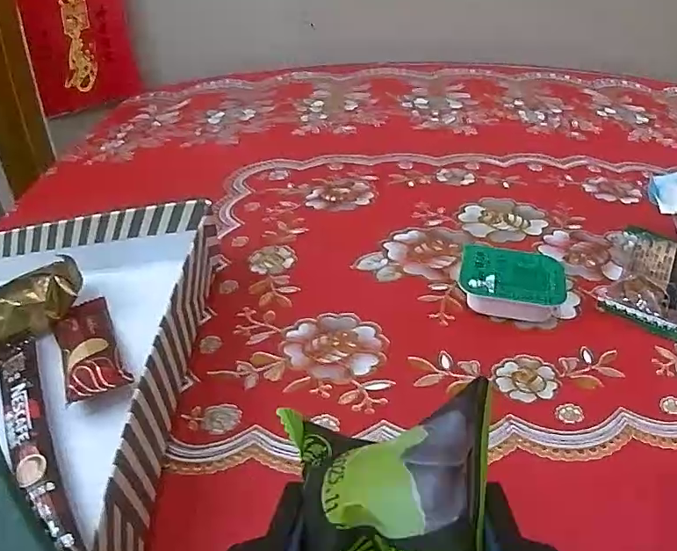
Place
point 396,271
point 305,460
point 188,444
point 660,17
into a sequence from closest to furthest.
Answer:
point 305,460
point 188,444
point 396,271
point 660,17

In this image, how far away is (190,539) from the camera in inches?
6.70

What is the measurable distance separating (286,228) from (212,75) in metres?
0.440

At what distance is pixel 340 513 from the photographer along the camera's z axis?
0.088 m

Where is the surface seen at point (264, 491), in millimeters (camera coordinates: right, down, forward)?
(-28, 78, 184)

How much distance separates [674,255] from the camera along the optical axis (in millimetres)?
254

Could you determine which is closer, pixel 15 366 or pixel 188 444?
pixel 188 444

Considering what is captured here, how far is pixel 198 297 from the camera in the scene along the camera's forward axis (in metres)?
0.257

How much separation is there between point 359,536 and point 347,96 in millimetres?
513

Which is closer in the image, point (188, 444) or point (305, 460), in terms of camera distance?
point (305, 460)

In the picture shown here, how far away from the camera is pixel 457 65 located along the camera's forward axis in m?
0.641

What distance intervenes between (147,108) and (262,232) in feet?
1.183

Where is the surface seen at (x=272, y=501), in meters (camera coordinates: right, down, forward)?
(-0.025, 0.080, 0.181)

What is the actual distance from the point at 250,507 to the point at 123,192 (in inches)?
12.09

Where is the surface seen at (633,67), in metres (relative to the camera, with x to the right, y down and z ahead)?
(0.395, -0.307, 0.633)

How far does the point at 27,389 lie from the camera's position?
0.219 m

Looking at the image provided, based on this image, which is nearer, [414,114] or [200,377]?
[200,377]

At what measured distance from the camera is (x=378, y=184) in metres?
0.370

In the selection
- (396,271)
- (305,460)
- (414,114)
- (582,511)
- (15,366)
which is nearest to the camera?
(305,460)

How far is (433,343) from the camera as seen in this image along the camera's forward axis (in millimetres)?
242

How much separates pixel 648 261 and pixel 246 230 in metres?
0.234

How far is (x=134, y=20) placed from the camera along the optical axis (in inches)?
24.62

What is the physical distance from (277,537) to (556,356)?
0.179m
